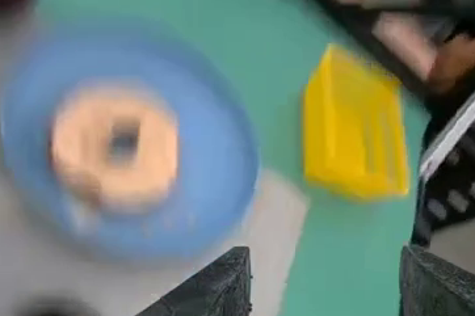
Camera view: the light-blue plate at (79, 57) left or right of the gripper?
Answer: left
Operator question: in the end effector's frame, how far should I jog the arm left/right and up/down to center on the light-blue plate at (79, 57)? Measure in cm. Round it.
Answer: 17 to the left / 5 up
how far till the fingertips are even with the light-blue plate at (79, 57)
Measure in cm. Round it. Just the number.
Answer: 24
